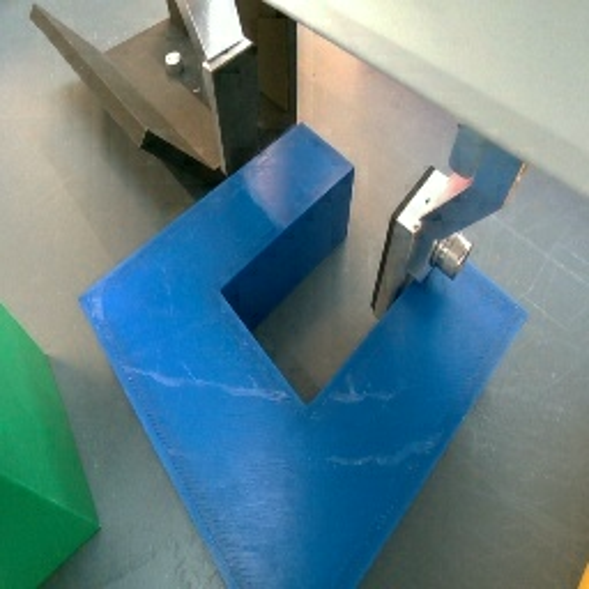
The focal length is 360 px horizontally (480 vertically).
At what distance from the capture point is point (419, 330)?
0.106 metres

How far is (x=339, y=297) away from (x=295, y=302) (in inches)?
0.71

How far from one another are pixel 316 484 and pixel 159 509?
0.057 meters

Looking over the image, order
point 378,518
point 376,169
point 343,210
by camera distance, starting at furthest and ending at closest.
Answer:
1. point 376,169
2. point 343,210
3. point 378,518

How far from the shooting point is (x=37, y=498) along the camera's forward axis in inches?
3.36

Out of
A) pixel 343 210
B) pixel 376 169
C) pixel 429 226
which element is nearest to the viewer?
pixel 429 226

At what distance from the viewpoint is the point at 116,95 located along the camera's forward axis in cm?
15.2

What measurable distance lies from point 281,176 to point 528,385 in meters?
0.107

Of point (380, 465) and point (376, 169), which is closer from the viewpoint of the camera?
point (380, 465)

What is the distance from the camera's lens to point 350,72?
0.727 feet

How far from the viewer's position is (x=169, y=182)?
0.181 metres

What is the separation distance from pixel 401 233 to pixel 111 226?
0.133 m

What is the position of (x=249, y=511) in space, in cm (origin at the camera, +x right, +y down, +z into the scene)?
(-0.9, 4.0, 8.8)

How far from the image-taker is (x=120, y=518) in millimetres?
113

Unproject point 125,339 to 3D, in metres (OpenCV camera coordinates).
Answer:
(-0.051, 0.011, 0.112)

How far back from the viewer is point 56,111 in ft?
0.695

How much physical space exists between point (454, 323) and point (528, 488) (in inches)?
1.92

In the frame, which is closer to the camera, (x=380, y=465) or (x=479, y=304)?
(x=380, y=465)

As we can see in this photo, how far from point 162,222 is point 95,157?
5.7cm

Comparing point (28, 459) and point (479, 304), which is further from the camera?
point (479, 304)

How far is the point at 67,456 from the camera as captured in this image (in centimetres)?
11.2

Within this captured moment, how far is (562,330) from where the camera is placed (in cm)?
13.9

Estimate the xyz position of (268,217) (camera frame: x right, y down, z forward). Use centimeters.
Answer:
(-0.7, -2.0, 12.8)
